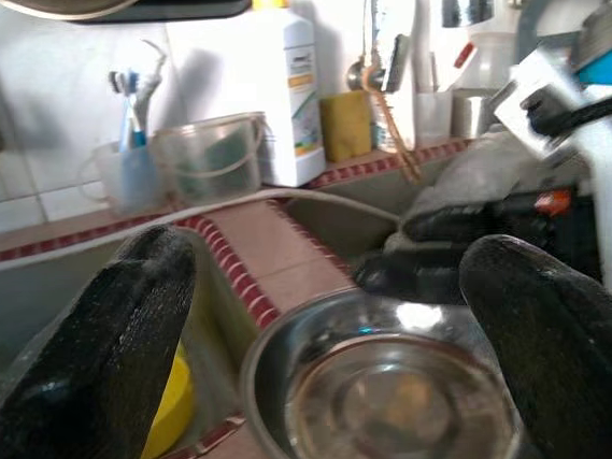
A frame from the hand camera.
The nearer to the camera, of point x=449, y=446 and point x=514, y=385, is point x=514, y=385.
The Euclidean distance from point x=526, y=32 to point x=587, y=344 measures 72.2 cm.
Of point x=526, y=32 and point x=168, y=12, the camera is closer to point x=168, y=12.
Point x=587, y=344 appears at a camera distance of 6.4 cm.
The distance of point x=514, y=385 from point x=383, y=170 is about 52.6 cm.
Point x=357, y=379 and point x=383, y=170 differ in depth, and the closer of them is point x=357, y=379.
